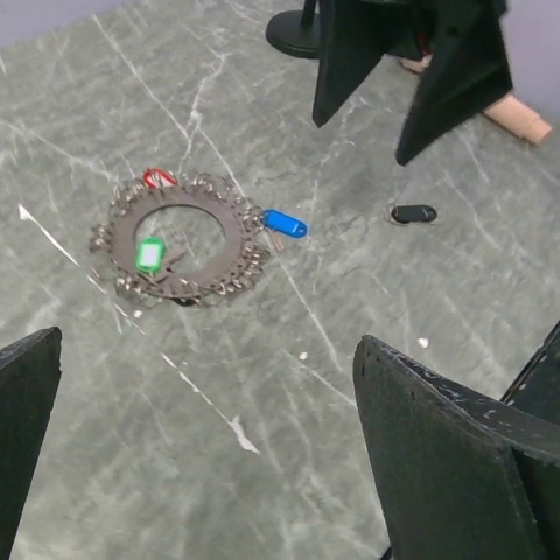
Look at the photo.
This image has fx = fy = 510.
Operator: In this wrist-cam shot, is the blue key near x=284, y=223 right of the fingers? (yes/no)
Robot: Yes
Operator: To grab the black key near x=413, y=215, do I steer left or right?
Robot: right
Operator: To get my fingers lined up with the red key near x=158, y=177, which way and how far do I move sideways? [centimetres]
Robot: left 6.8
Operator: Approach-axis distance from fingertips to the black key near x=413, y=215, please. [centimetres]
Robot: 29.9
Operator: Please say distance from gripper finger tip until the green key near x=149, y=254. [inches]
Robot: 12.4
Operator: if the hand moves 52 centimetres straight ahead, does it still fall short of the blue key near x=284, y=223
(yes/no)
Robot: No
